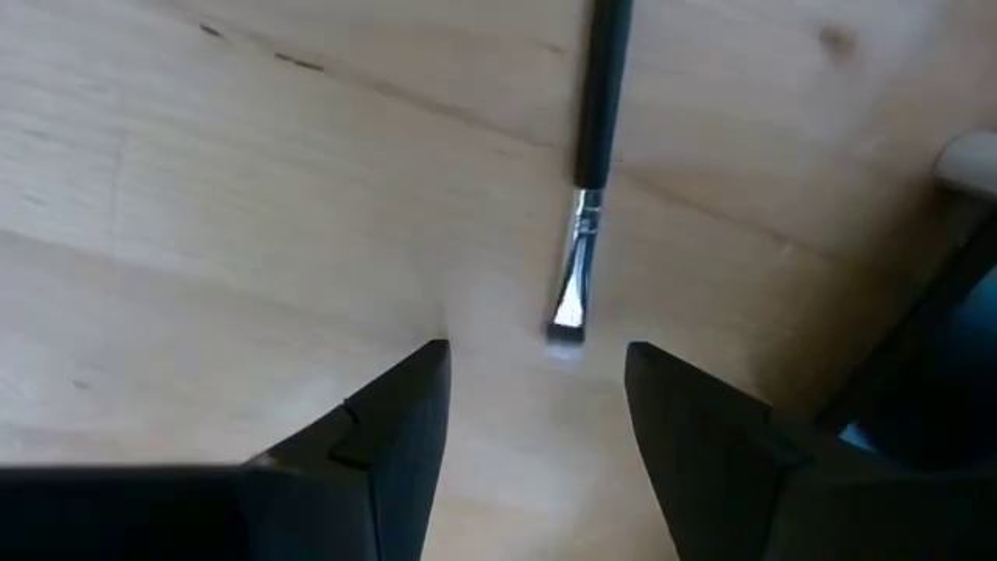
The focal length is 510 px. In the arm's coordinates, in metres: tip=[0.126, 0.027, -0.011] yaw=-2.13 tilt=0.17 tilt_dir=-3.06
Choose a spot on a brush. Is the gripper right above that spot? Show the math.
Brush: pixel (589, 172)
Where the gripper would land: (538, 339)
Offset right in the picture ≈ 0.008 m
Offset up in the picture ≈ 0.039 m
Picture right, in the arm's axes = (cos(yaw), sin(yaw)) = (cos(-2.13), sin(-2.13)) = (-0.531, -0.848)
Picture up, in the arm's axes = (-sin(yaw), cos(yaw)) = (0.848, -0.531)
Move = offset right × picture right + offset up × picture up = 0.008 × (-0.531, -0.848) + 0.039 × (0.848, -0.531) = (0.029, -0.027) m
Target = tip + move = (0.126, 0.027) + (0.029, -0.027) = (0.155, 0.000) m
Length of the move = √(0.029² + (-0.027)²) = 0.040 m
Lined up (within 0.02 m)? 0.040 ≥ 0.02, so no
